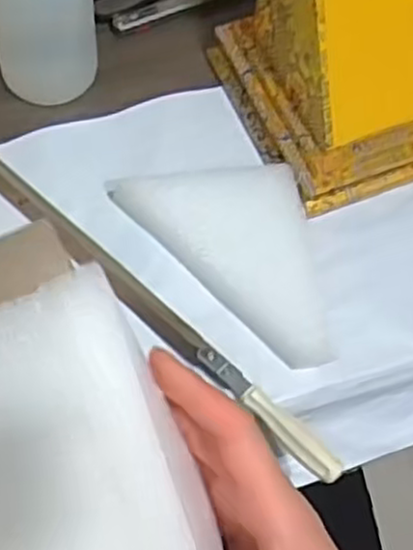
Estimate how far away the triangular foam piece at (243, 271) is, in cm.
51.9
